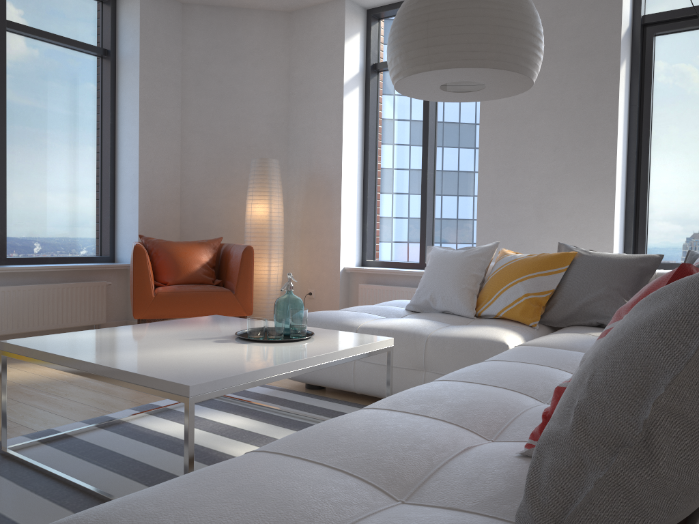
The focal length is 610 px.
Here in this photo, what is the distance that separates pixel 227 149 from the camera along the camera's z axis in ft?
18.7

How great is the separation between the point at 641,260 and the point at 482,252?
2.77ft

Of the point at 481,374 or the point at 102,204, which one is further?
the point at 102,204

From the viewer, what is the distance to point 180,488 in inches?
40.2

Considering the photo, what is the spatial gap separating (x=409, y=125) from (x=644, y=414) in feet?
16.6

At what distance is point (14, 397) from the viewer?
3148 millimetres

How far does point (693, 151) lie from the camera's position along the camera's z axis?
4.24 metres

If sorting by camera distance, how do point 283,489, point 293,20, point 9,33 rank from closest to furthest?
point 283,489 → point 9,33 → point 293,20

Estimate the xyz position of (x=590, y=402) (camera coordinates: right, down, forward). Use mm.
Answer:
(296, 174, 746)

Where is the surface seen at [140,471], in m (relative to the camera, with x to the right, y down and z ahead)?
(-0.75, 0.75, 2.17)

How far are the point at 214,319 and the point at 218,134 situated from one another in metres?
3.11

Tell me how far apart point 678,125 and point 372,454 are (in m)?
4.07

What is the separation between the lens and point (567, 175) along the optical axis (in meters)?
4.29

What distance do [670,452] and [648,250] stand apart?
4.17 meters

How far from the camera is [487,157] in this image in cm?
463

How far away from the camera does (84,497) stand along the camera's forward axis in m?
1.95

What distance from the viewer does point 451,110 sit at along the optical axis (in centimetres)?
530

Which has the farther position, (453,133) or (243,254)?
(453,133)

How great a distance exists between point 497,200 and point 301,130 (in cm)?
207

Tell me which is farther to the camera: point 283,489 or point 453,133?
point 453,133

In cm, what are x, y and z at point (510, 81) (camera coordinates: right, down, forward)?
(60, -68, 227)

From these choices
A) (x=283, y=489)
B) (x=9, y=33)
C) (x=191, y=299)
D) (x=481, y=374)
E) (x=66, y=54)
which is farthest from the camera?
(x=66, y=54)

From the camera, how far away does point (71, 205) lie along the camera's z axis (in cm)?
527
